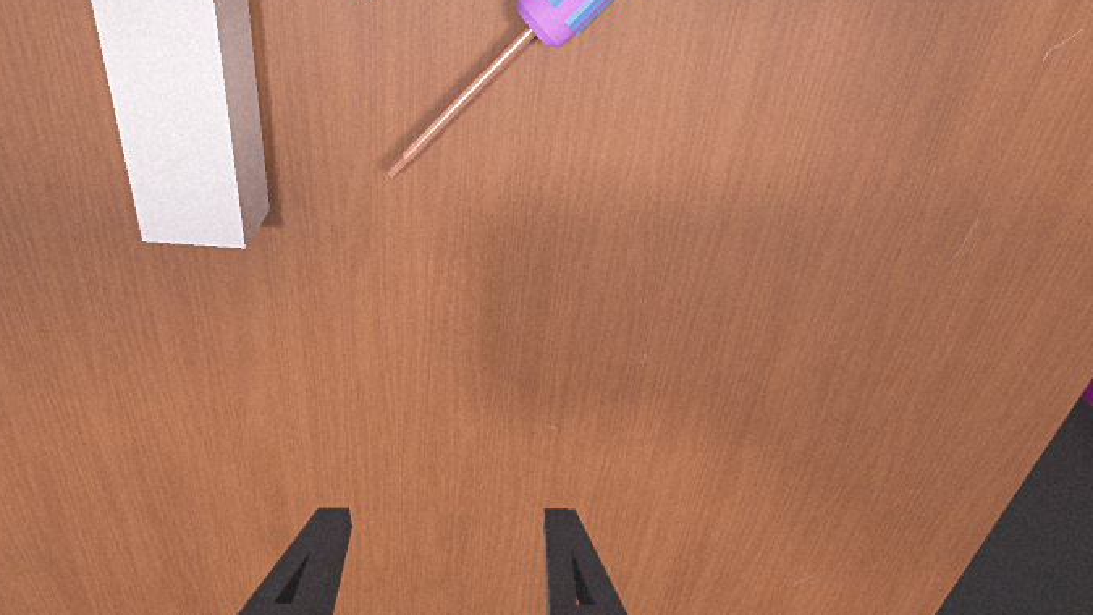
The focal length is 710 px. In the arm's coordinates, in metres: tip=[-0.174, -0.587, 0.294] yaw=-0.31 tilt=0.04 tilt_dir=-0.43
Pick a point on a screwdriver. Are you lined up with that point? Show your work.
Screwdriver: pixel (560, 5)
Going straight down, the gripper lands at: (468, 126)
Gap right in the picture ~ 0.033 m
Gap up in the picture ~ 0.045 m
Picture right, in the arm's axes = (cos(yaw), sin(yaw)) = (cos(-0.31), sin(-0.31)) = (0.952, -0.305)
Picture up, in the arm's axes = (-sin(yaw), cos(yaw)) = (0.305, 0.952)
Move = gap right * picture right + gap up * picture up = 0.033 * (0.952, -0.305) + 0.045 * (0.305, 0.952) = (0.045, 0.033) m
Goal = tip + move = (-0.174, -0.587) + (0.045, 0.033) = (-0.129, -0.554) m
Length of the move = sqrt(0.045**2 + 0.033**2) = 0.056 m
Lined up (within 0.02 m)? 0.056 >= 0.02, so no
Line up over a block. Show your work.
Block: pixel (181, 78)
Going straight down, the gripper lands at: (468, 126)
Gap right in the picture ~ -0.093 m
Gap up in the picture ~ 0.026 m
Picture right, in the arm's axes = (cos(yaw), sin(yaw)) = (cos(-0.31), sin(-0.31)) = (0.952, -0.305)
Picture up, in the arm's axes = (-sin(yaw), cos(yaw)) = (0.305, 0.952)
Move = gap right * picture right + gap up * picture up = -0.093 * (0.952, -0.305) + 0.026 * (0.305, 0.952) = (-0.081, 0.053) m
Goal = tip + move = (-0.174, -0.587) + (-0.081, 0.053) = (-0.255, -0.534) m
Length of the move = sqrt((-0.081)**2 + 0.053**2) = 0.097 m
Lined up before moving (within 0.02 m)? 0.097 >= 0.02, so no
